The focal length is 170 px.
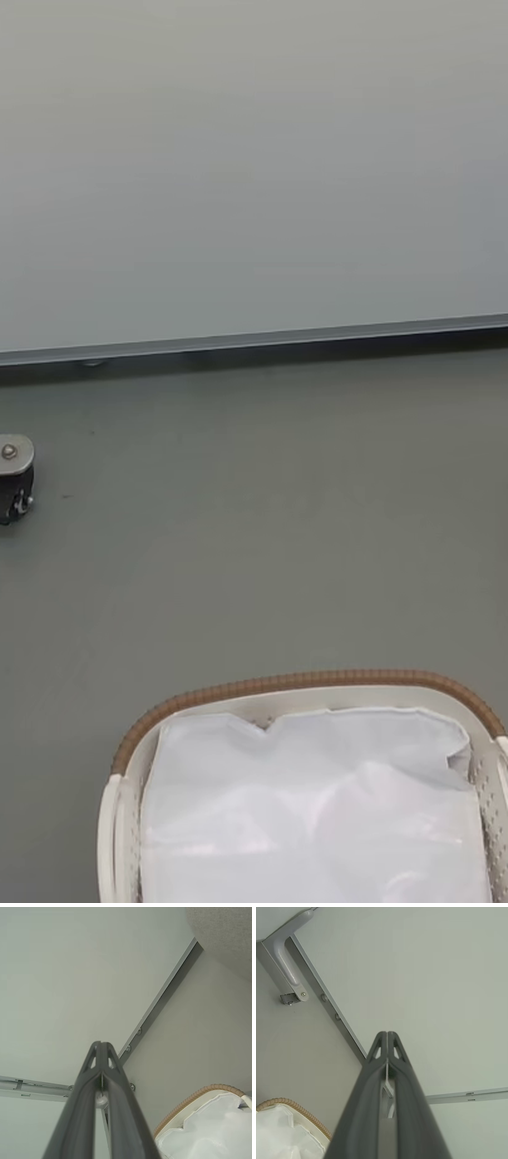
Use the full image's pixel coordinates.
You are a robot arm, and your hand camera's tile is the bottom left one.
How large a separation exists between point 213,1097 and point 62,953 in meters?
0.54

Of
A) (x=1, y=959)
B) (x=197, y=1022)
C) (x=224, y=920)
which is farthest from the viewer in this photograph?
(x=197, y=1022)

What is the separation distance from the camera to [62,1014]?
62.2cm

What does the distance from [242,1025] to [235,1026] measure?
16 millimetres

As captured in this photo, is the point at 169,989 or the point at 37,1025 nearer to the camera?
the point at 37,1025

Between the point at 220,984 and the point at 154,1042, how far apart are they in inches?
12.42

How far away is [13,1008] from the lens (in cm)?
54.8

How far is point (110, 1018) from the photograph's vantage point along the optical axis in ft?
2.29

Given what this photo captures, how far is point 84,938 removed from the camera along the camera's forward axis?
0.50m

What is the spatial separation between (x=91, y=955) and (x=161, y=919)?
23.7cm

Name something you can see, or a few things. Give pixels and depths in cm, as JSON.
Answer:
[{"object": "basket", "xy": [201, 1094], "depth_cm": 38.6}]

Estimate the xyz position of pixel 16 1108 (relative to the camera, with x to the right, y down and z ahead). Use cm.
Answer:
(-43.1, 30.2, 61.1)

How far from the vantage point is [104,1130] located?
0.75 meters

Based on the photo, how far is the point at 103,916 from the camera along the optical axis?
48.5 cm

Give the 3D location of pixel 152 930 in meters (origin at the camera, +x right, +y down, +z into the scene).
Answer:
(0.082, -0.321, 0.548)

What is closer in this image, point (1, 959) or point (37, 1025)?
point (1, 959)

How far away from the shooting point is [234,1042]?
1.637 feet

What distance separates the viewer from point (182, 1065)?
62.2 centimetres
